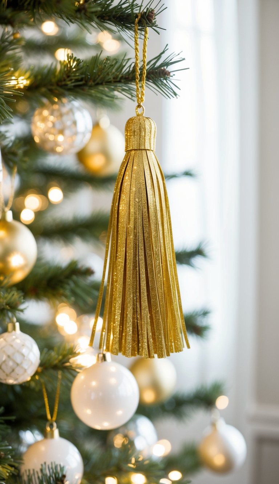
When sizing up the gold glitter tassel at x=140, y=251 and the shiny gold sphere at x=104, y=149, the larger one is the gold glitter tassel.
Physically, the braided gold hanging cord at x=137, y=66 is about 7.4 centimeters in length.
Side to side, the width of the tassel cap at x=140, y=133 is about 2.2 centimeters.
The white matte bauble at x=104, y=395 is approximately 5.4 centimeters in width.
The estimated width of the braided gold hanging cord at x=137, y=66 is 0.8 centimeters.
